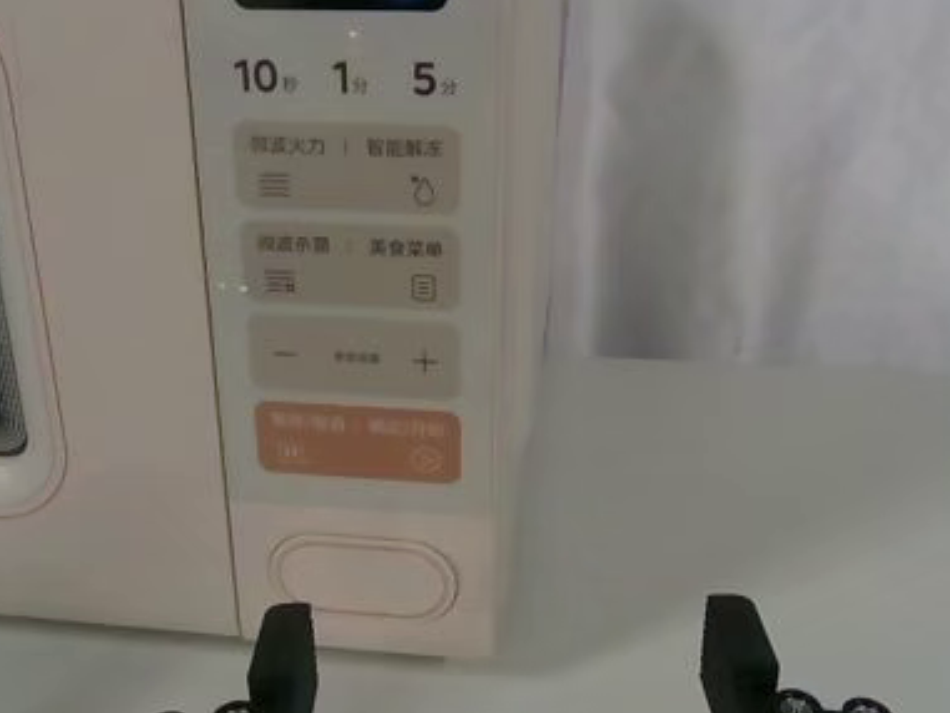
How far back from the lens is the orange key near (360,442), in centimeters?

It's 27.9 centimeters away.

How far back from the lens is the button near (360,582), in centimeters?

It's 29.7 centimeters away.

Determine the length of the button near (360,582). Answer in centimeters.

close to 5.7 centimeters

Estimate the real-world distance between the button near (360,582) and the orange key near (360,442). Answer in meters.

Estimated: 0.048 meters.

